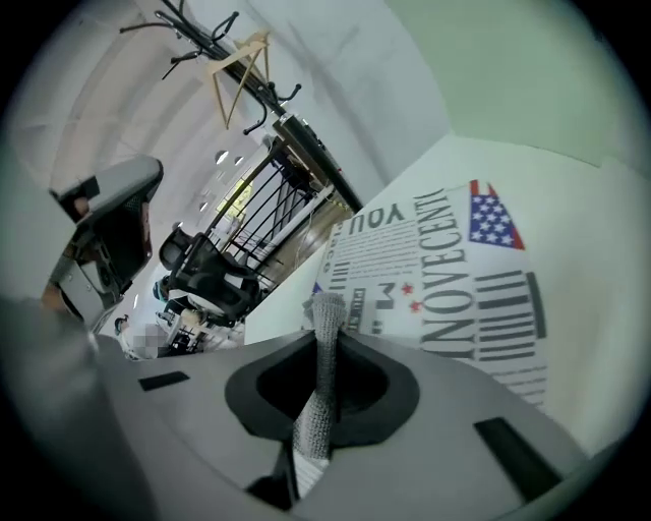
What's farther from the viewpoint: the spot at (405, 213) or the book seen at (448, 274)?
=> It's the spot at (405, 213).
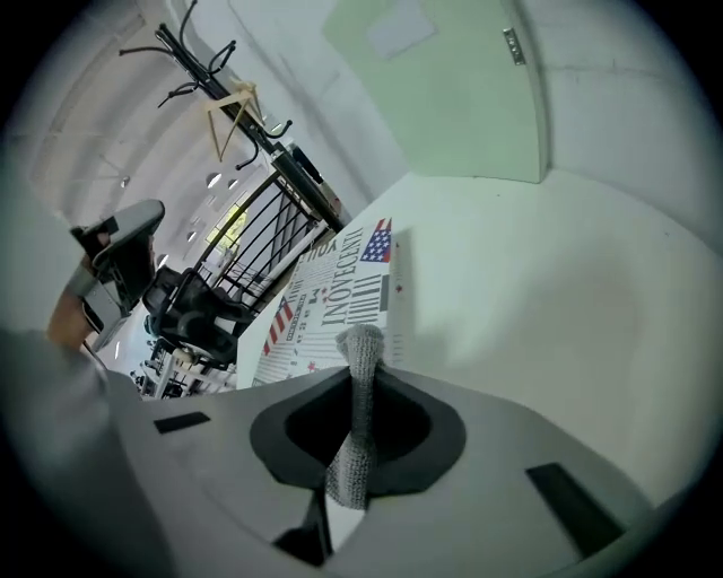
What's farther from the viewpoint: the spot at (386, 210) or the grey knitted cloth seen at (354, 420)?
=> It's the spot at (386, 210).
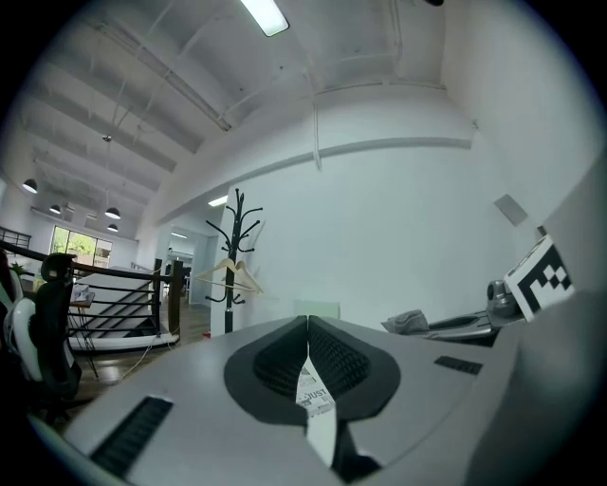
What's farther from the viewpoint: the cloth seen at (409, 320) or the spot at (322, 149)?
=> It's the spot at (322, 149).
